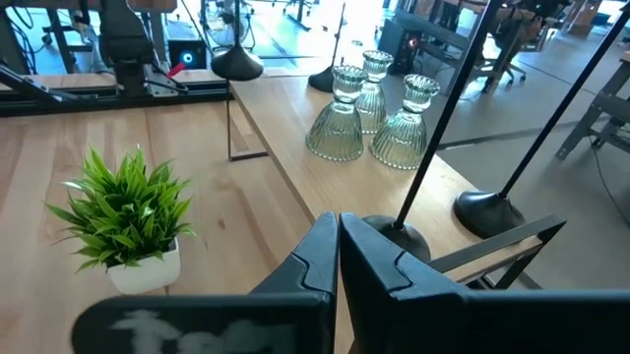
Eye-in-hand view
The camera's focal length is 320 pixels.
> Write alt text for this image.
A robot gripper above a wooden tabletop in a workshop-like room.
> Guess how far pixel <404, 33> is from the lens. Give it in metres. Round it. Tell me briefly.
Looks like 3.4 m.
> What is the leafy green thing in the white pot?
A small, grass-like plant
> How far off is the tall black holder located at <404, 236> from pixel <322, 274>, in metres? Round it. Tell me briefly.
Close to 0.2 m.
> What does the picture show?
A dark gripper reaches over a wooden table with a potted green plant, beside a raised wooden shelf holding three ribbed glass pieces and thin black stands with round bases.
